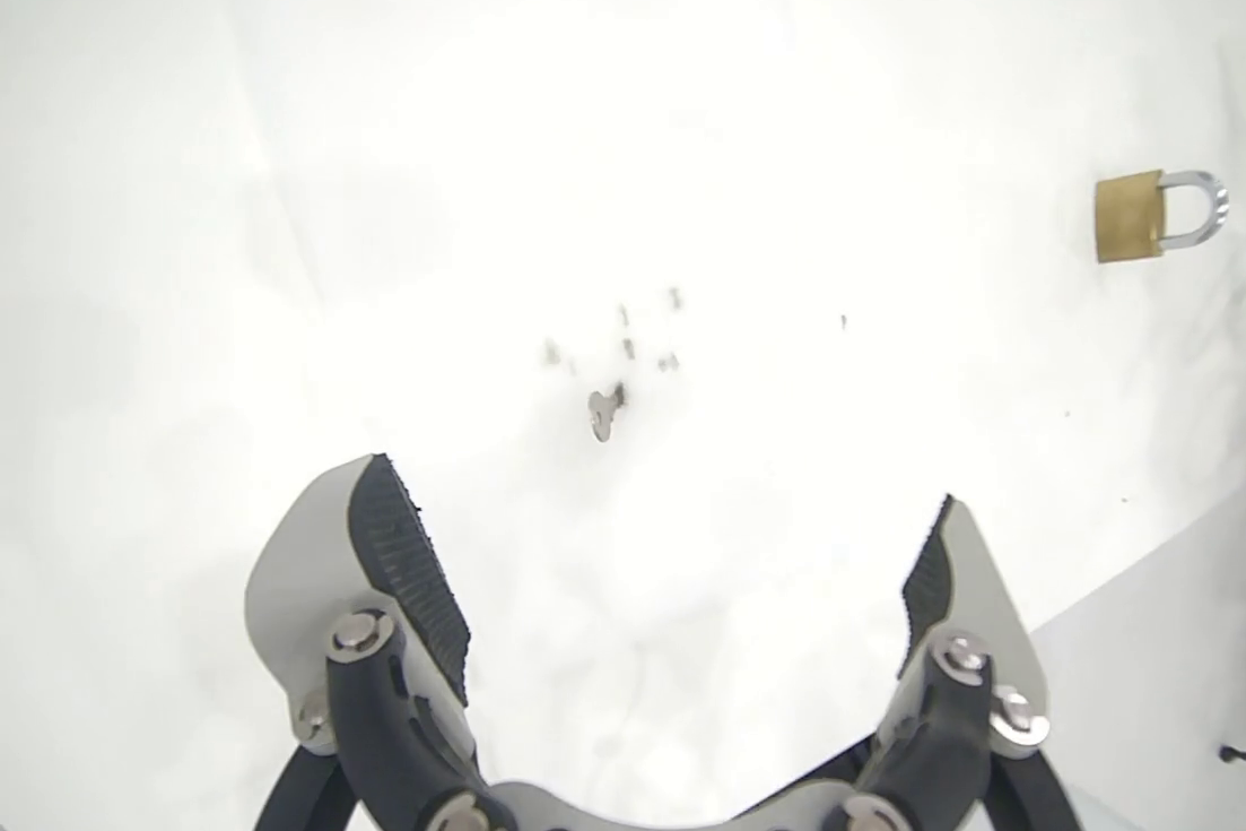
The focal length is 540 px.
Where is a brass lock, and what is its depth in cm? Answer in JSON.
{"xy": [1126, 204], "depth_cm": 27.7}
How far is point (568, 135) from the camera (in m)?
0.200
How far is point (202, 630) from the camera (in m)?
0.193
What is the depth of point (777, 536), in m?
0.270
